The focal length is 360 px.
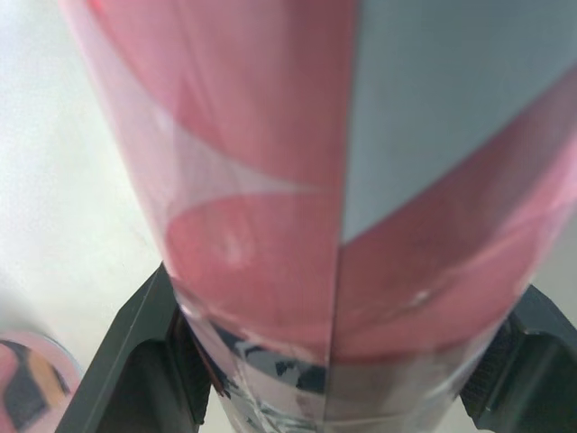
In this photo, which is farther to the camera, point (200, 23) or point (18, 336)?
point (18, 336)

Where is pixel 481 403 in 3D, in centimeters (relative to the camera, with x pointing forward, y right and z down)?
(6.8, 3.7, 3.6)

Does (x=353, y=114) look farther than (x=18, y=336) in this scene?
No

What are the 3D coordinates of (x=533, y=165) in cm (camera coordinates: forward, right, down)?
(5.7, 4.0, -0.8)

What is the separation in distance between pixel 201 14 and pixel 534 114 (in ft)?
0.167

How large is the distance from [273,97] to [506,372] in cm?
6.2

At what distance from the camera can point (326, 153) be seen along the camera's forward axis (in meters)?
0.051

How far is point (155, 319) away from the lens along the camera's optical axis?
0.209 ft

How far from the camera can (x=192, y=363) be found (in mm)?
67

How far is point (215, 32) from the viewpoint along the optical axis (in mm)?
47

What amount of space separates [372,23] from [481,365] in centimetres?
6.3

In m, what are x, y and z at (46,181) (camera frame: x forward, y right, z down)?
(0.149, -0.103, -0.015)

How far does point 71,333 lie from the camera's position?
14.7 centimetres

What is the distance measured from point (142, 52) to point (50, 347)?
14.6 cm

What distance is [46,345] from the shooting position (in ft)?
0.484

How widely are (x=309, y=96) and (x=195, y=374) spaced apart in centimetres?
5.5

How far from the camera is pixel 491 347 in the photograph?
6.5 cm

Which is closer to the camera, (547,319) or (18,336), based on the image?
(547,319)

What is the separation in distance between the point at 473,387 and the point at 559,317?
0.81 inches

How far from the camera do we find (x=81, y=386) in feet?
0.187

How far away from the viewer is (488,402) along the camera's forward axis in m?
0.067
